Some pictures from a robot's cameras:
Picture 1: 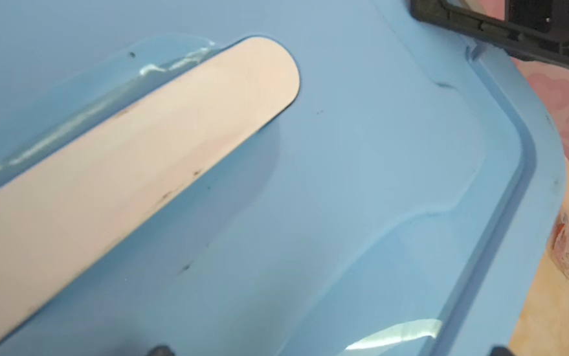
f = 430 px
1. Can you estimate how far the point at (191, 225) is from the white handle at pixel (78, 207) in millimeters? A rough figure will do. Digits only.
26
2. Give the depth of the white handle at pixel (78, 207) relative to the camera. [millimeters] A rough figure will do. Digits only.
105
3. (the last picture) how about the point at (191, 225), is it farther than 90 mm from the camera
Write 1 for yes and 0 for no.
1
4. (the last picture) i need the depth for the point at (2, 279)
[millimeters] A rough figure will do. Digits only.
97
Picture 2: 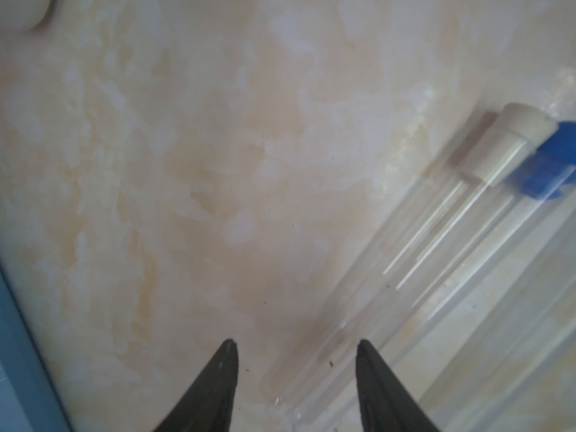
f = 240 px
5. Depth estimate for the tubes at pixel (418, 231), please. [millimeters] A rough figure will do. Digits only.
95
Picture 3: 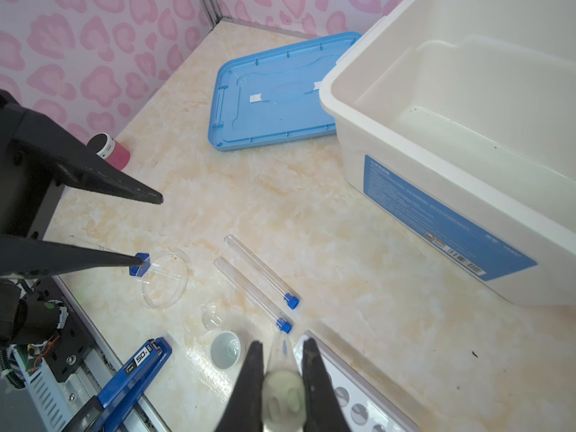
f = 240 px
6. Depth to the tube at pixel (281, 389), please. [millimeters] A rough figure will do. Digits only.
73
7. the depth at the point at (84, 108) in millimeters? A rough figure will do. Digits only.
581
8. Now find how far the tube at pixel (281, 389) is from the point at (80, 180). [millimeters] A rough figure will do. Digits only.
180
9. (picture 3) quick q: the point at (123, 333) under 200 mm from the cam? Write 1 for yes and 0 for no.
0
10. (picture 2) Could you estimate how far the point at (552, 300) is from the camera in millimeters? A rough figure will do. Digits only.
89
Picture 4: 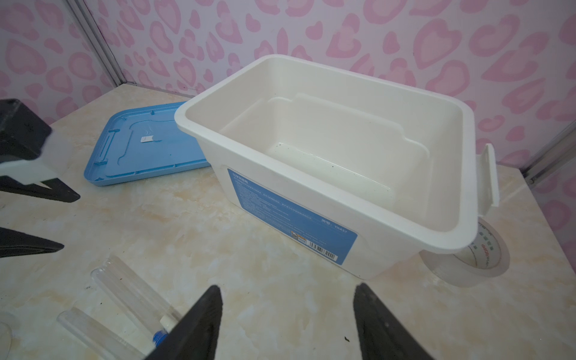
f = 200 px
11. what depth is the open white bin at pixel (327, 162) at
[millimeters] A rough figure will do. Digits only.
434
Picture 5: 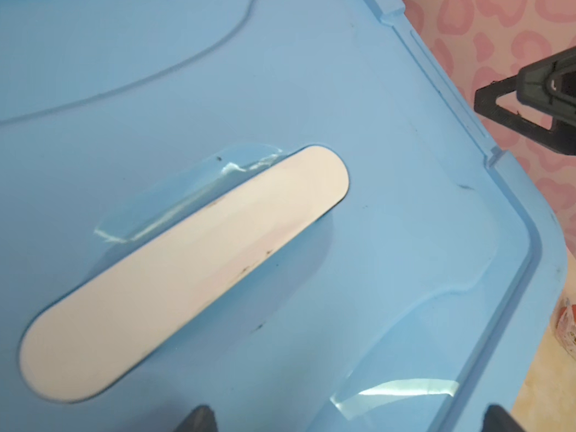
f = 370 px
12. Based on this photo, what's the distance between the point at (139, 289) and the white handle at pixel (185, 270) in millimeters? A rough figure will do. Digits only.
13
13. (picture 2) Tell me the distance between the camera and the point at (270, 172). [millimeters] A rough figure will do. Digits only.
103
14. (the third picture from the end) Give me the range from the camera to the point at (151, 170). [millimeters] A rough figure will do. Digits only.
519
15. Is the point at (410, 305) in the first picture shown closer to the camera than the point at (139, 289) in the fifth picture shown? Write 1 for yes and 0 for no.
0
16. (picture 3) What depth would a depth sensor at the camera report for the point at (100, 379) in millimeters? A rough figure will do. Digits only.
367
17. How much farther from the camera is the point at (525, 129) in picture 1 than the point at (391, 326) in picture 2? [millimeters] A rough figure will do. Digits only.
80
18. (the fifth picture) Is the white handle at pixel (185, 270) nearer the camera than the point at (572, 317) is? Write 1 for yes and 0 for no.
1
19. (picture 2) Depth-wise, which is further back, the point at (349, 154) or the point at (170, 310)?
point at (170, 310)
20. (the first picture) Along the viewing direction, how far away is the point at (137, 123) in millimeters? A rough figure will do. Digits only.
115
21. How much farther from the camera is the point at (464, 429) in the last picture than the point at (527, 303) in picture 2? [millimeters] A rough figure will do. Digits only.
37
